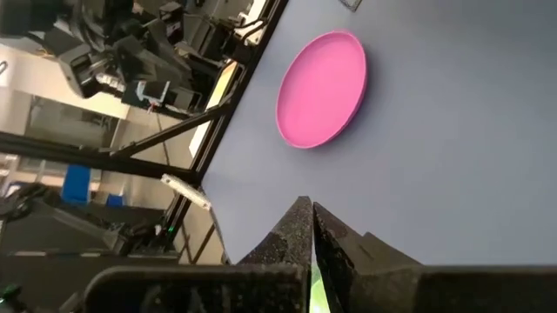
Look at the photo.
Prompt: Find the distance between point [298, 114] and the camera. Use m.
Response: 0.498m

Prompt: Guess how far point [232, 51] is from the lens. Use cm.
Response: 64.9cm

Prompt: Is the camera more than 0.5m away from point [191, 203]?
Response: Yes

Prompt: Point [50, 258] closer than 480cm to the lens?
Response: Yes

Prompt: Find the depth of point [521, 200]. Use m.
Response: 0.249m

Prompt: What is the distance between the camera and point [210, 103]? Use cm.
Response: 85.7cm

